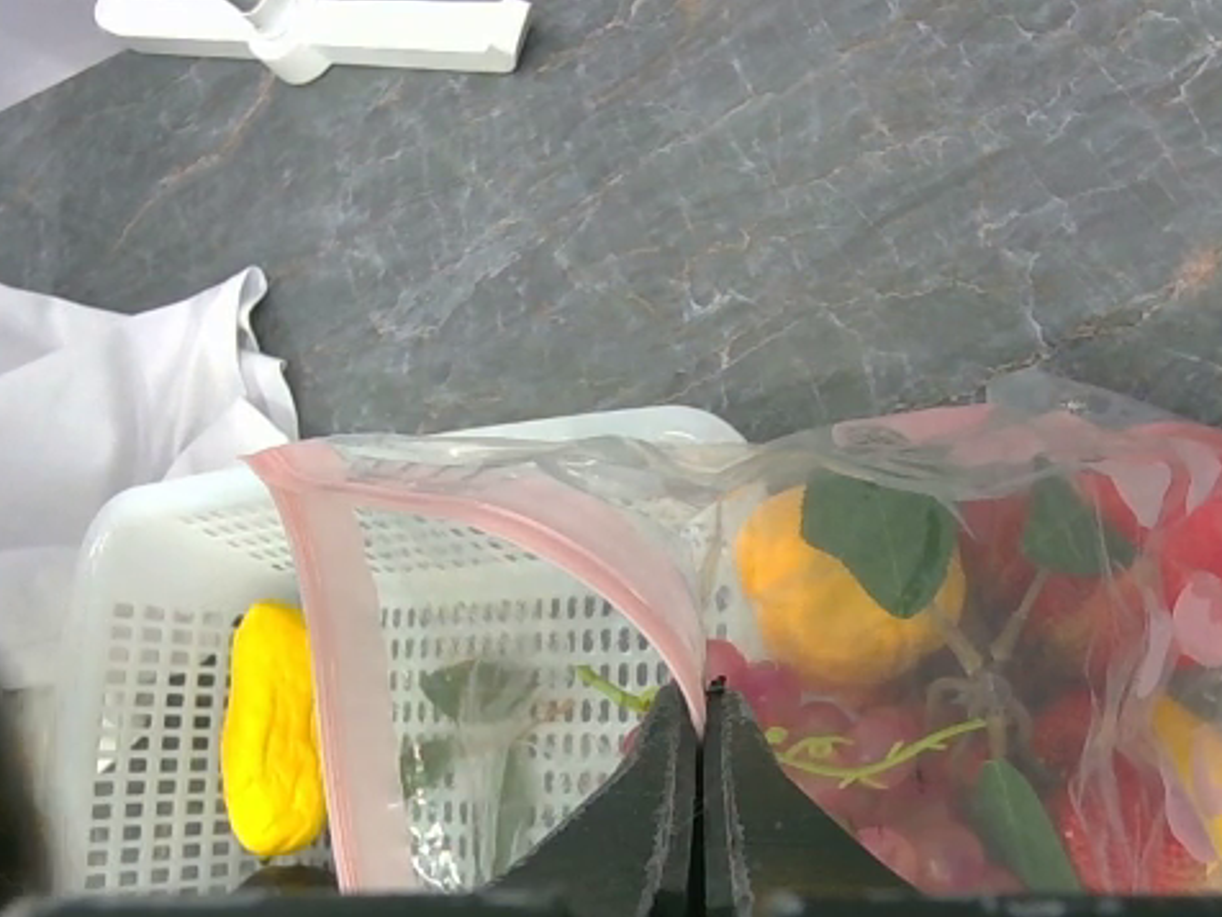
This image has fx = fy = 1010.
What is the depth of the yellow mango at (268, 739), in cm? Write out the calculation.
Real size ~ 11.9 cm
Endpoints: (256, 605), (279, 853)
Size in pixels = sqrt((279 - 256)**2 + (853 - 605)**2) = 249 px
Distance from the camera = focal length * real size / size in pixels = 1010 * 11.9 / 249 = 48.3 cm
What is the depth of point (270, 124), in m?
0.618
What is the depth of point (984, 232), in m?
0.414
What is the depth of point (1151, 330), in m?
0.381
